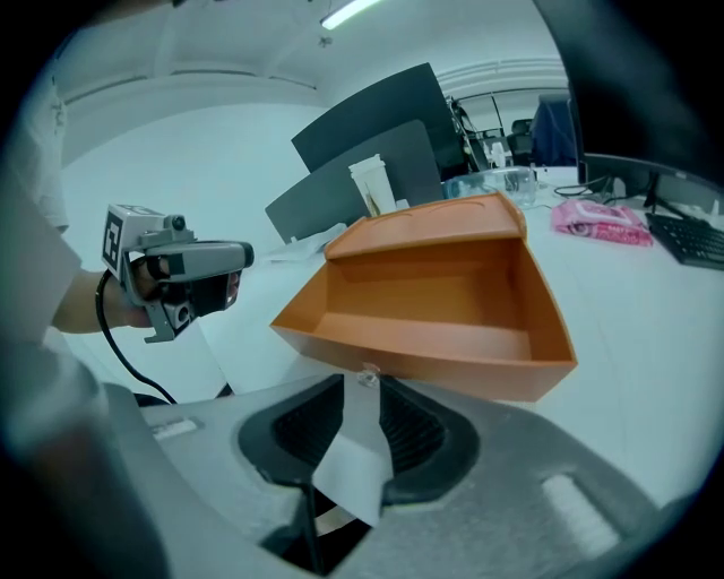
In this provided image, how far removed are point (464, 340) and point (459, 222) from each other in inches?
5.10

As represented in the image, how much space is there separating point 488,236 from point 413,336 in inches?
4.70

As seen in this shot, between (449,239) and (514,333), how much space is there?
105mm

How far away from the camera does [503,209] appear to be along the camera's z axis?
156 mm

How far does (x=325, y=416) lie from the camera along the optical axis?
0.08 meters

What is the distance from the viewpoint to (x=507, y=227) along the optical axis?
0.12 metres

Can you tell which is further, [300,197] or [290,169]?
[290,169]

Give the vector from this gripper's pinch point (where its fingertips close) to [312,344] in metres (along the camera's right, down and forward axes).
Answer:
(-0.040, -0.001, 0.048)

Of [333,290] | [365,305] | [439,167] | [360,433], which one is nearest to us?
[360,433]

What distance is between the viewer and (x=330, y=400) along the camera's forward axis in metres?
0.08

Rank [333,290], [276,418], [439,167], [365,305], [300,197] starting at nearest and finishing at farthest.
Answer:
[276,418] < [365,305] < [333,290] < [439,167] < [300,197]

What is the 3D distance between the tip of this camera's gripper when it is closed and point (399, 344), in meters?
0.07

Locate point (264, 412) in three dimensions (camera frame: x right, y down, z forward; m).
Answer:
(-0.038, 0.047, 0.052)

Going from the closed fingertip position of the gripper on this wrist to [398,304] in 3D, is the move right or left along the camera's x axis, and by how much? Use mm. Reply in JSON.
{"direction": "right", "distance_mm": 51}

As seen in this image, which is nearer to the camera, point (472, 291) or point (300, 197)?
point (472, 291)

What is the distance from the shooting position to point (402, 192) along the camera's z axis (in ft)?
1.52

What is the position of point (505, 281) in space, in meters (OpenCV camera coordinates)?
(0.160, -0.010, 0.159)

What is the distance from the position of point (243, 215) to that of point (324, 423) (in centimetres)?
189.5

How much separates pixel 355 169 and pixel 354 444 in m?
0.50

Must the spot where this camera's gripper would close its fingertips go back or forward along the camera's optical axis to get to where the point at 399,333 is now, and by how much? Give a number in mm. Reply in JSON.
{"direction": "forward", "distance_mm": 66}

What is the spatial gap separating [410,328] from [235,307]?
56.1cm

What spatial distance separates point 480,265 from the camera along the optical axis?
17.5 cm

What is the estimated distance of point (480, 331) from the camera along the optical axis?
134 millimetres

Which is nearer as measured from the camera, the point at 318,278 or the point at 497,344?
the point at 497,344

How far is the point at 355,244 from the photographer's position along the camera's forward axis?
0.23 metres

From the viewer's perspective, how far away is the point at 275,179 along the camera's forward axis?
1613 millimetres

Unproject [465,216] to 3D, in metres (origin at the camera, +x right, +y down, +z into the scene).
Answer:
(0.124, -0.089, 0.178)
